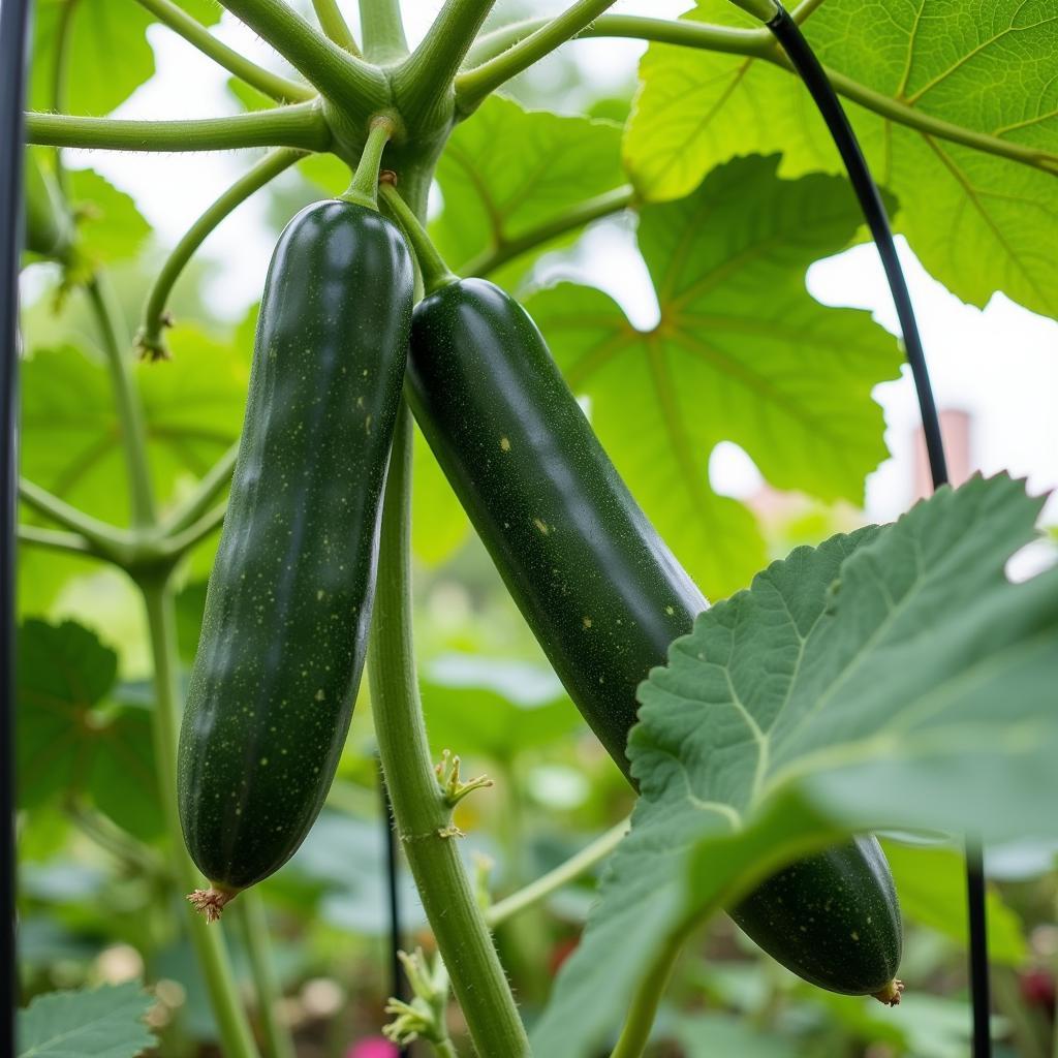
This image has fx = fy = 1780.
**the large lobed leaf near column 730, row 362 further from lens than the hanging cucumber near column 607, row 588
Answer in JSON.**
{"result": true}

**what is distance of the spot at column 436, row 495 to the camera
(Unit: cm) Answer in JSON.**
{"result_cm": 75.0}

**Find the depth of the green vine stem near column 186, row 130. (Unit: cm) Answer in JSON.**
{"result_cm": 47.8}

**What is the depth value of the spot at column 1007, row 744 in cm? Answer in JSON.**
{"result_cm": 32.8}

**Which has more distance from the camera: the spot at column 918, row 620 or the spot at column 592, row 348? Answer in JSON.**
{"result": "spot at column 592, row 348"}

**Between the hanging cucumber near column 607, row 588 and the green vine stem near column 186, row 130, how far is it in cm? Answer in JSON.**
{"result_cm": 16.7}

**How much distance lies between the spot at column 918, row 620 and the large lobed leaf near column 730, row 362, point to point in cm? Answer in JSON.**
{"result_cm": 32.6}

